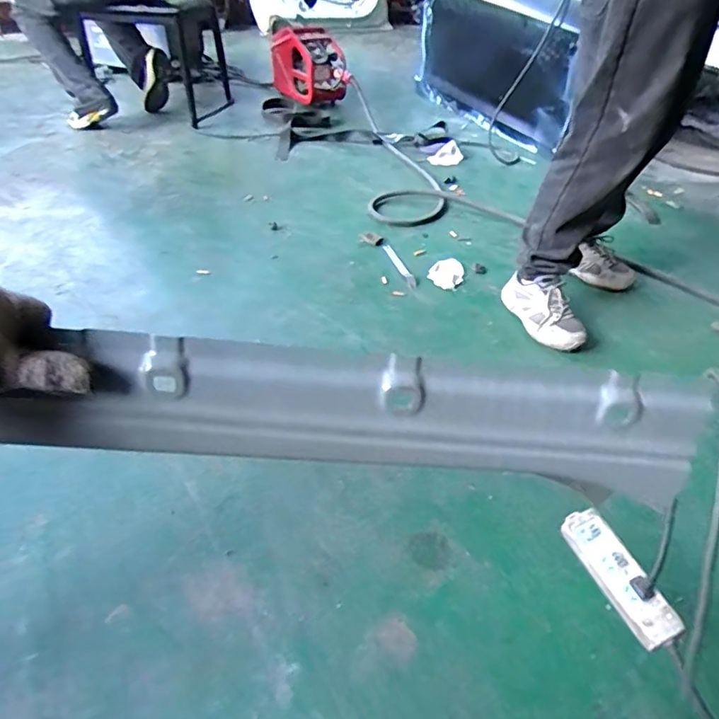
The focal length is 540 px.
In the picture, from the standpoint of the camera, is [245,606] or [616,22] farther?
[616,22]

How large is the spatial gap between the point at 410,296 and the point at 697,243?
3.334ft

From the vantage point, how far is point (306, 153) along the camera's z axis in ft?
7.350

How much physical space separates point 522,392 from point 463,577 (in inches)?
19.09

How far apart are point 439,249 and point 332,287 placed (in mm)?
373

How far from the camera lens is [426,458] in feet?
1.485

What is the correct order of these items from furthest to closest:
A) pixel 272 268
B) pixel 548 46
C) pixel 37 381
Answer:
pixel 548 46
pixel 272 268
pixel 37 381

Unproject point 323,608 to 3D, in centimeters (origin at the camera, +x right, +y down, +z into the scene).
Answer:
(-5.2, 36.0, 77.7)

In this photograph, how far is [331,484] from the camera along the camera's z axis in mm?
936

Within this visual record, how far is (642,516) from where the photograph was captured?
0.867 m

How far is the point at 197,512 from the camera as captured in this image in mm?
901

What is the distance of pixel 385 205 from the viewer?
1.877 meters

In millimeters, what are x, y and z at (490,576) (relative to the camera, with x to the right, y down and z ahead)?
(199, 330, 819)

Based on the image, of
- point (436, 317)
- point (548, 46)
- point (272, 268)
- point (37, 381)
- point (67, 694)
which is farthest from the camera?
point (548, 46)

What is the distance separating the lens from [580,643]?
29.45 inches

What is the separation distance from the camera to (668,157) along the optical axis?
7.509 feet

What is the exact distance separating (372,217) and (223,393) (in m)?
1.493

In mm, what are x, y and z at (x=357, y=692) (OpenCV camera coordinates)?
(-3, 429, 694)

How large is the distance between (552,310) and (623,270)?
338mm

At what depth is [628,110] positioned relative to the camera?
3.508 ft

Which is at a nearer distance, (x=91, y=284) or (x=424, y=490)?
(x=424, y=490)

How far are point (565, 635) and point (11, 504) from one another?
91.0 centimetres

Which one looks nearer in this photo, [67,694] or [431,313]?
[67,694]
